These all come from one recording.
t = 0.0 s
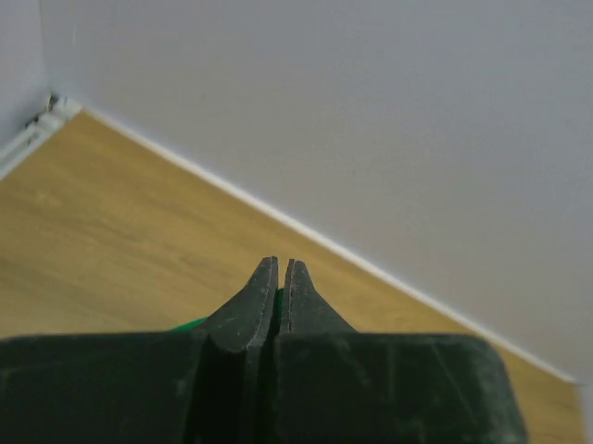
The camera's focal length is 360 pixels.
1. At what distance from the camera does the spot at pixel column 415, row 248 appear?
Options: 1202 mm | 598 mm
598 mm
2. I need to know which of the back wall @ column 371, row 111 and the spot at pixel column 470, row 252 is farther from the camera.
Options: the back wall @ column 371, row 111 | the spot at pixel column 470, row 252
the spot at pixel column 470, row 252
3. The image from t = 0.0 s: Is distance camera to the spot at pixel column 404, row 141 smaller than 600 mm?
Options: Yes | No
Yes
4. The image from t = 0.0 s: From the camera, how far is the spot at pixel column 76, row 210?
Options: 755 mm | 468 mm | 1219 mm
468 mm
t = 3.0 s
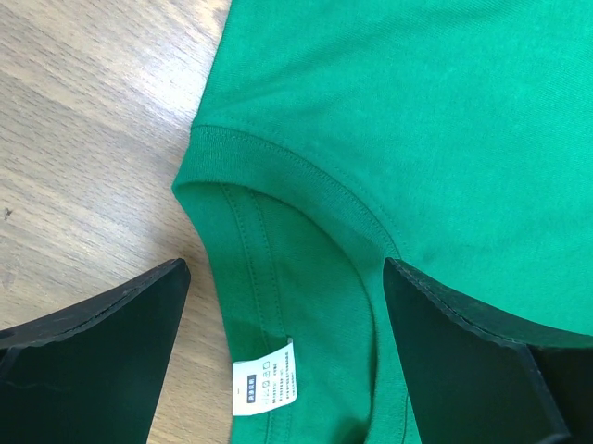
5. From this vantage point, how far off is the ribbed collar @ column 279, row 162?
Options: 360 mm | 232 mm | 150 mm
150 mm
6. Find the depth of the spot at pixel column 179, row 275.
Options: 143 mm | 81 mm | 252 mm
143 mm
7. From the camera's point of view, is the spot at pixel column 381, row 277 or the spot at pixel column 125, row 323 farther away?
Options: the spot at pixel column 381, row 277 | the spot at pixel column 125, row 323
the spot at pixel column 381, row 277
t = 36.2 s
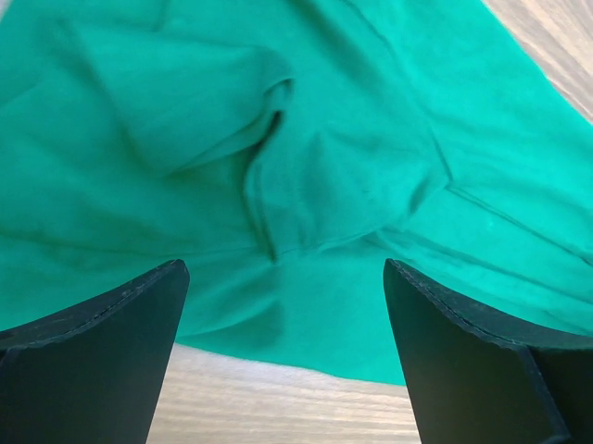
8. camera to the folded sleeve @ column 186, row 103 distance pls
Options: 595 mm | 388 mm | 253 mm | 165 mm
165 mm
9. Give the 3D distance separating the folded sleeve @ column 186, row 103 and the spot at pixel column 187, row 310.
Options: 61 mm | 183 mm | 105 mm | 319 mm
105 mm
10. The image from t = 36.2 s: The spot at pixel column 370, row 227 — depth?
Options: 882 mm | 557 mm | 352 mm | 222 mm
222 mm
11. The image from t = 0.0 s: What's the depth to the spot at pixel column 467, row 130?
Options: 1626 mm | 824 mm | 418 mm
418 mm
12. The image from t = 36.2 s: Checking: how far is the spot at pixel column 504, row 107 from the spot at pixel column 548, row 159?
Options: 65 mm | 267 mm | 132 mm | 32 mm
65 mm
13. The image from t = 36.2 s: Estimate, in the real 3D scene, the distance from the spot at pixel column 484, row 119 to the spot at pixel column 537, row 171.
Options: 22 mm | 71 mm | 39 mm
71 mm
